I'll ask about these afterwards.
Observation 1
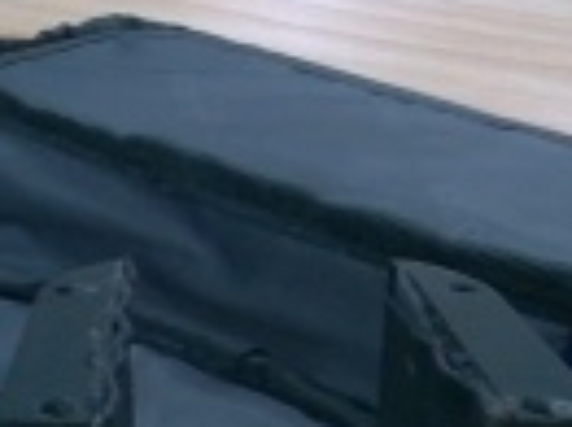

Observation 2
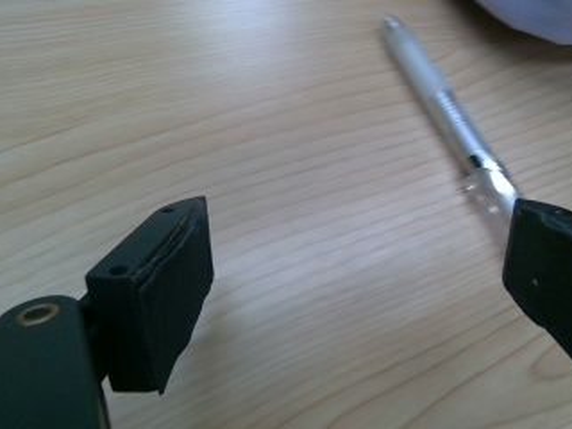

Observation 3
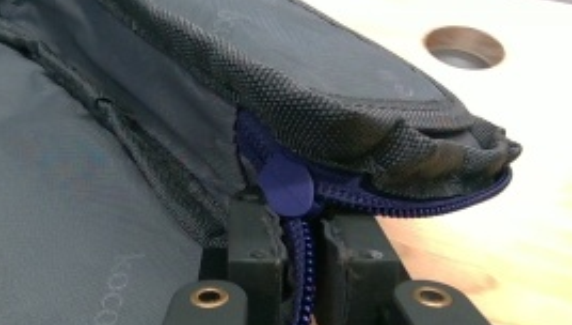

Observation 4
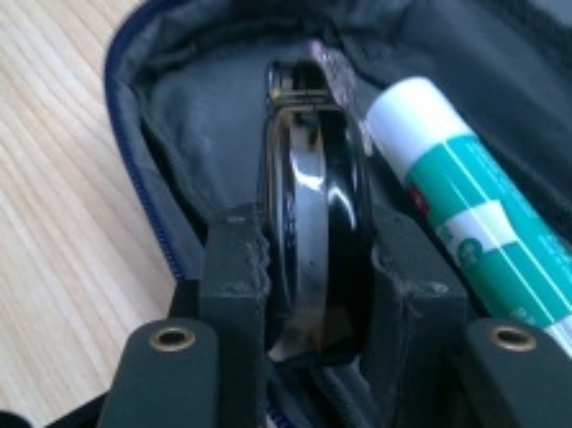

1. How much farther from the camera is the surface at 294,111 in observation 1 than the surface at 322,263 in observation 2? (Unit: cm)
10.8 cm
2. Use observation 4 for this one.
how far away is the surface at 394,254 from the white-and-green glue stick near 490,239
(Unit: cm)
About 7.1 cm
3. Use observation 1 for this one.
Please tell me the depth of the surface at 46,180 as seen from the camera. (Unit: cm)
About 21.9 cm
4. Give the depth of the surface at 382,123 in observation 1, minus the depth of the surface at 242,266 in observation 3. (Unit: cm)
15.7 cm
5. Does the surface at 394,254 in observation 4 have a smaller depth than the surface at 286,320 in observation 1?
Yes
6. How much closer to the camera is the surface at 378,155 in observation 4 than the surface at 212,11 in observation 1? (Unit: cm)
15.6 cm
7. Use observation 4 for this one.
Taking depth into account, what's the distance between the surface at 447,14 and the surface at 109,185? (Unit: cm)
About 12.9 cm
